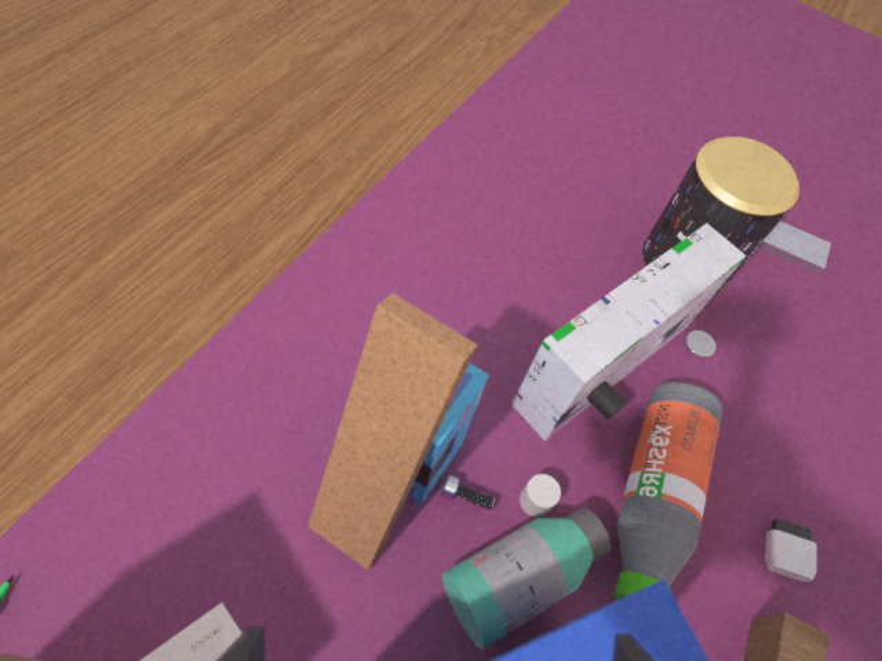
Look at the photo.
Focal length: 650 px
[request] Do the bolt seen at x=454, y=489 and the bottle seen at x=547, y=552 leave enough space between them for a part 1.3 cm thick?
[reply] yep
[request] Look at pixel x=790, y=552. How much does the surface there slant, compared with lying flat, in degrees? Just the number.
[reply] 0
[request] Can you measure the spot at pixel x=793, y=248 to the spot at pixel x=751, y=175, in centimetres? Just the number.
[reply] 14.4
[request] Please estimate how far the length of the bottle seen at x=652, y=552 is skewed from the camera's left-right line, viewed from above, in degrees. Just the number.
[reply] 68
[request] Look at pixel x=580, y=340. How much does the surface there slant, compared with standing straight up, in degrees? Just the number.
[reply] 90
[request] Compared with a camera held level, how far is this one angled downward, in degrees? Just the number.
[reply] 58
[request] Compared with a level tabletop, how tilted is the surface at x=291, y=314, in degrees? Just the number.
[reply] 0
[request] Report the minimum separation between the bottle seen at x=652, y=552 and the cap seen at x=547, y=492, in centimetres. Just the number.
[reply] 3.8
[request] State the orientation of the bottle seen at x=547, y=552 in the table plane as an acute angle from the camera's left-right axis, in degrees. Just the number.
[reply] 29
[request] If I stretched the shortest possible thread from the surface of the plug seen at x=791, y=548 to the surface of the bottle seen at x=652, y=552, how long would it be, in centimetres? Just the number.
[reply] 5.4
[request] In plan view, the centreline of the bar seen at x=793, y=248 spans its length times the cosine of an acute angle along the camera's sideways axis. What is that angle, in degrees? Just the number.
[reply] 28
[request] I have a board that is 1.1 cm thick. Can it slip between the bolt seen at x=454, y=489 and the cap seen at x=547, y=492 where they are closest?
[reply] yep
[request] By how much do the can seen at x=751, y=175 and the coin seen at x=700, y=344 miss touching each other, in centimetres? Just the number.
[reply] 2.9
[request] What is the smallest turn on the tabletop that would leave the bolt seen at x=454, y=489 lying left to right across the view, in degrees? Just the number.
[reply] 21
